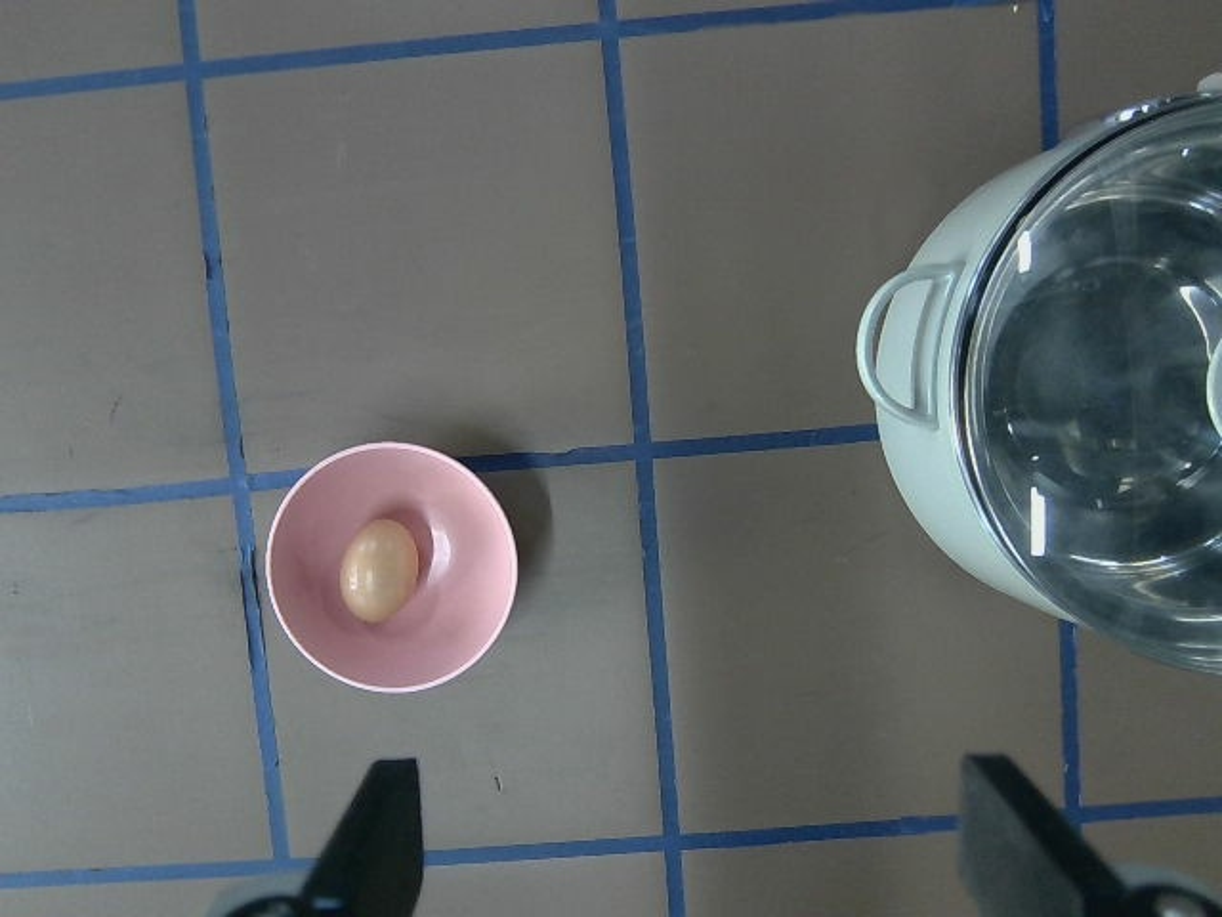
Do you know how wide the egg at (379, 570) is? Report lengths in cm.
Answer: 5.4 cm
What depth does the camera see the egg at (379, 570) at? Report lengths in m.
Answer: 0.490 m
